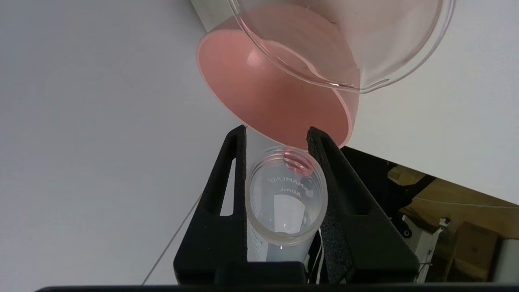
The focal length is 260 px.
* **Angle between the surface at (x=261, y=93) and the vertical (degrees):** 26
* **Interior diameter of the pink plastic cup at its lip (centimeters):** 14
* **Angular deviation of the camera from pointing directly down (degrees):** 72
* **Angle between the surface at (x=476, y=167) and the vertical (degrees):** 90
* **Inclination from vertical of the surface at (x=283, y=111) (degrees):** 21
